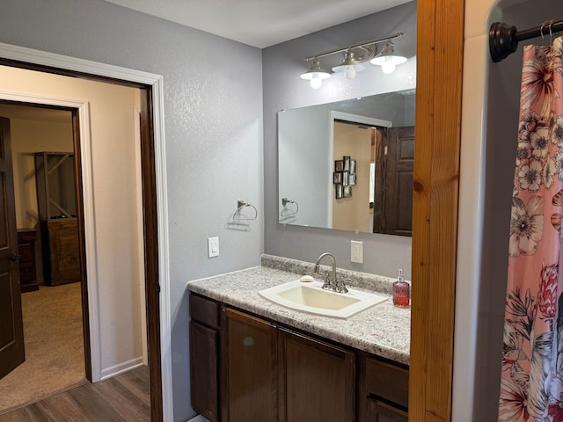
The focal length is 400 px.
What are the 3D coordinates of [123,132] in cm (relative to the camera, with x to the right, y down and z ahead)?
(-120, -60, 301)

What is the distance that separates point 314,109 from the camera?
235cm

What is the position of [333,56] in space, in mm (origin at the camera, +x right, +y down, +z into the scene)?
(294, -868, 2232)

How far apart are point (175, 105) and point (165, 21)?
43cm

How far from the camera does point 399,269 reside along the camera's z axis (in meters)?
2.01

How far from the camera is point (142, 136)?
218 centimetres

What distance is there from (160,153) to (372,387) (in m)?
1.55

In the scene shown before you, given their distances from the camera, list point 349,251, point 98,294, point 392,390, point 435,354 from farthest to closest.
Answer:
point 98,294
point 349,251
point 392,390
point 435,354

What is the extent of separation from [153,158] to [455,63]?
1.65 m

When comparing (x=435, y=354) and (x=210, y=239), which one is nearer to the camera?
(x=435, y=354)

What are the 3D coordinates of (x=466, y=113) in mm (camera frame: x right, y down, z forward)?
(427, -224, 915)

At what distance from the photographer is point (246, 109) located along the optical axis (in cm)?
255

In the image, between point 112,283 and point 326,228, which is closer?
point 326,228

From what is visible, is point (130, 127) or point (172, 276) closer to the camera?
point (172, 276)

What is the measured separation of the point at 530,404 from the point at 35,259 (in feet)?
20.0

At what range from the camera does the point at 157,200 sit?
7.10ft

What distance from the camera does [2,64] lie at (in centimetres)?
167

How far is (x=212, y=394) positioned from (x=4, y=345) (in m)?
1.78

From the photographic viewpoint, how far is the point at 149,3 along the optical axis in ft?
6.27

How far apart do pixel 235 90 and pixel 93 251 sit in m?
1.53

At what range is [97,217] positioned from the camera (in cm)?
289

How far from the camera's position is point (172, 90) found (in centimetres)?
219

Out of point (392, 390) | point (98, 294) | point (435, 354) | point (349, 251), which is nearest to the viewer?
point (435, 354)
